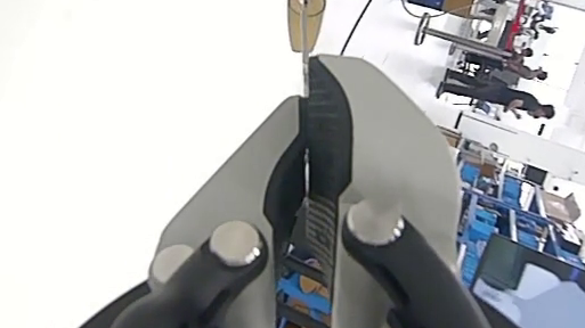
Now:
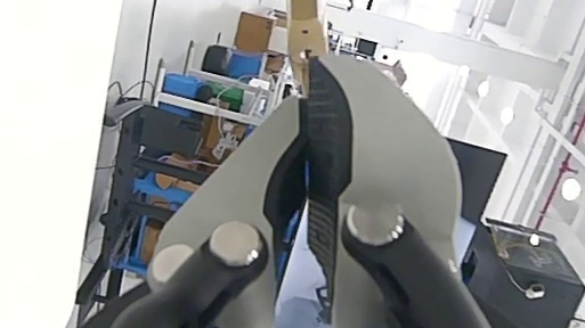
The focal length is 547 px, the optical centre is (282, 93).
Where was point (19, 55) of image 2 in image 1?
[191, 123]
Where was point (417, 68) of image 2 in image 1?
out of view
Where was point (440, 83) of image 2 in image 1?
out of view
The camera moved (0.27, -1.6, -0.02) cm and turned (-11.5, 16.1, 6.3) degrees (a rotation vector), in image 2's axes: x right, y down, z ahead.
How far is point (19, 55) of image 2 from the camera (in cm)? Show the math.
In image 1: (191, 123)
Lens distortion: too large to triangulate
Depth by eye ≈ 37.2 cm
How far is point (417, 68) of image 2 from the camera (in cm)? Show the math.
In image 1: out of view, so can't triangulate
Depth by eye ≈ 693.6 cm
